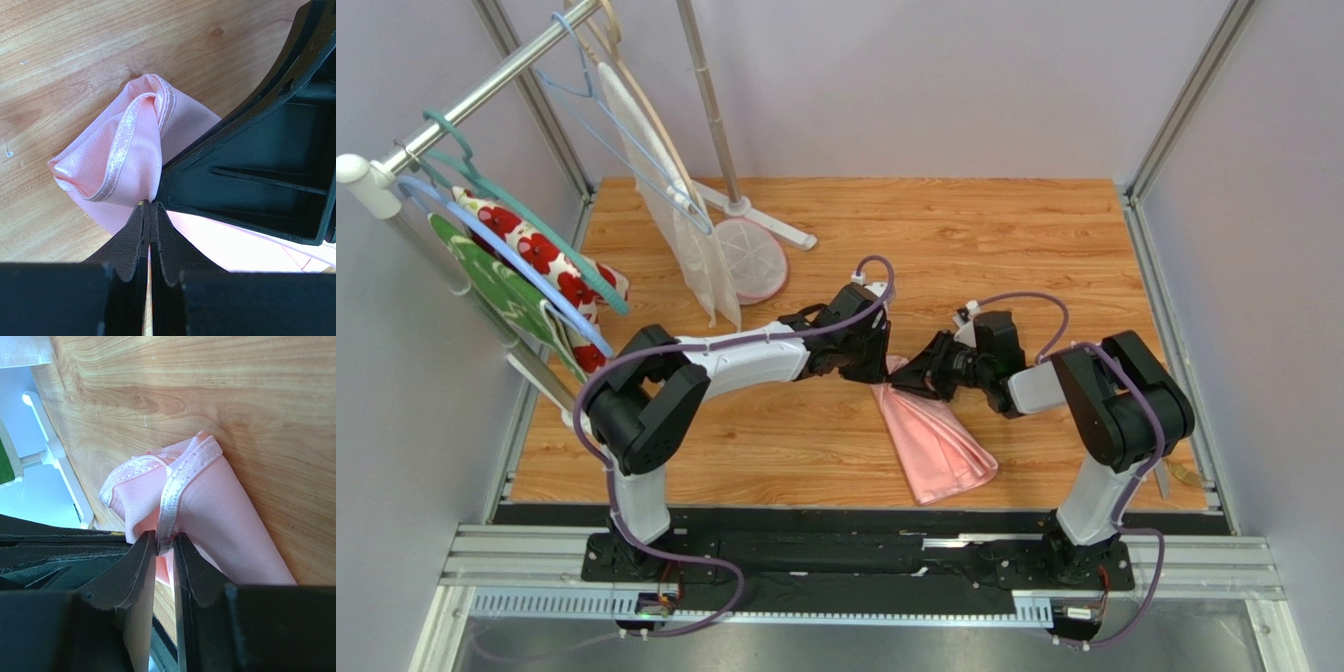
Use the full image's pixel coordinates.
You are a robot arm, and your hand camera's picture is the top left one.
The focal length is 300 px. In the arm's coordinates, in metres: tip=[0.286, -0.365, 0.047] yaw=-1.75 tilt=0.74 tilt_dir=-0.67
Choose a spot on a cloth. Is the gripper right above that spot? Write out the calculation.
Cloth: pixel (119, 150)
Spot straight below the gripper: (127, 189)
Offset right in the picture ≈ -0.016 m
Offset up in the picture ≈ 0.030 m
Picture right, in the arm's axes = (cos(yaw), sin(yaw)) = (cos(-1.75), sin(-1.75)) = (-0.178, -0.984)
Picture up, in the arm's axes = (-sin(yaw), cos(yaw)) = (0.984, -0.178)
Move = offset right × picture right + offset up × picture up = -0.016 × (-0.178, -0.984) + 0.030 × (0.984, -0.178) = (0.032, 0.010) m
Target = tip + move = (0.286, -0.365) + (0.032, 0.010) = (0.318, -0.355) m
Distance to move = √(0.032² + 0.010²) = 0.034 m
Lined up (within 0.02 m)? 0.034 ≥ 0.02, so no
